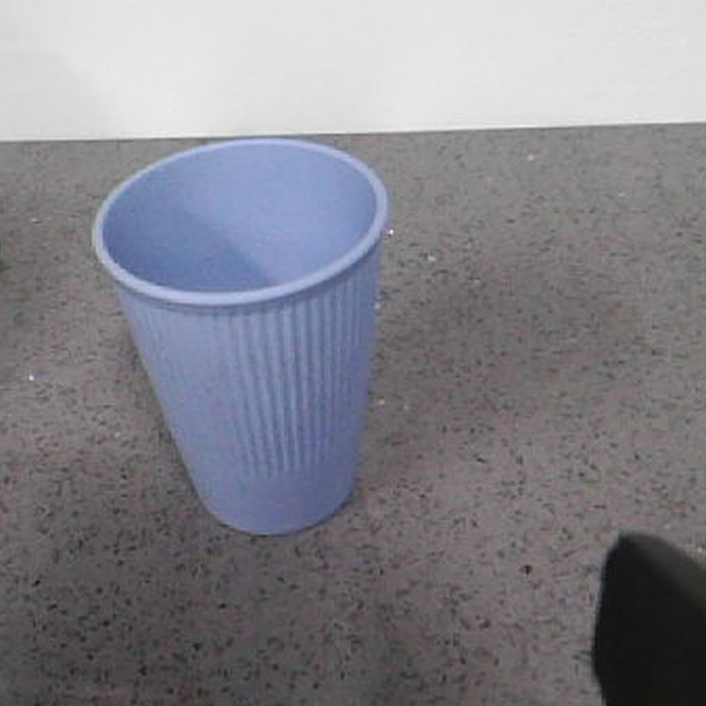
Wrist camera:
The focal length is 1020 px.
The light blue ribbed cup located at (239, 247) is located 0.216 m from the end effector's fingertips.
